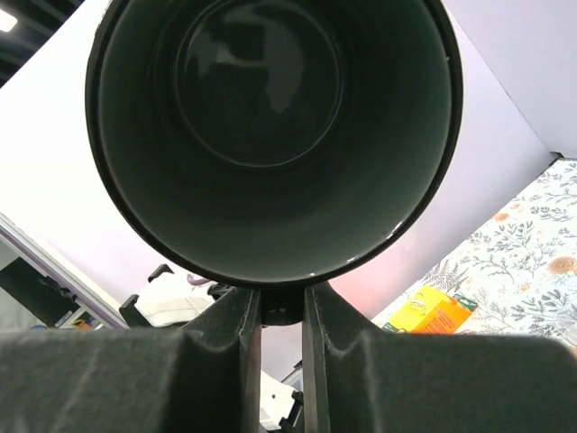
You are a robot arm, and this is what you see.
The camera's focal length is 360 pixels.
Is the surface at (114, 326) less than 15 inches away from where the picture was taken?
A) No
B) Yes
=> A)
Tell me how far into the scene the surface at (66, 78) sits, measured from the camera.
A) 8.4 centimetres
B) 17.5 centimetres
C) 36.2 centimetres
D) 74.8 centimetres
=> D)
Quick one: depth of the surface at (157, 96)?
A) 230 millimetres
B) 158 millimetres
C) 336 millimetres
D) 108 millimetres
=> D)
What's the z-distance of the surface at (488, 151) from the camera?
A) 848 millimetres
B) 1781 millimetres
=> A)
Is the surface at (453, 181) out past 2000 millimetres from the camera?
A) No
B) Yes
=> A)
